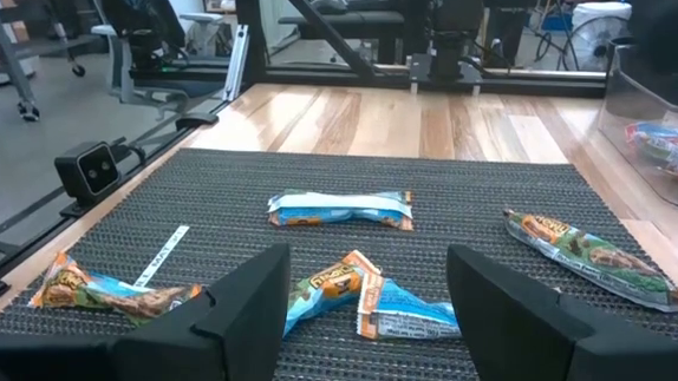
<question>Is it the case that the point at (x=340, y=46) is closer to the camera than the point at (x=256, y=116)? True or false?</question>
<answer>False</answer>
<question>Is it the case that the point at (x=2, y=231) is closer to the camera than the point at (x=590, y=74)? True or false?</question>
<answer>False</answer>
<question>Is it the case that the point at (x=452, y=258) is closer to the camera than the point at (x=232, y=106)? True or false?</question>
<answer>True</answer>
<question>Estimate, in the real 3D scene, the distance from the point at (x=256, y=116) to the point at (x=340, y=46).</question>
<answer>22.0 cm</answer>
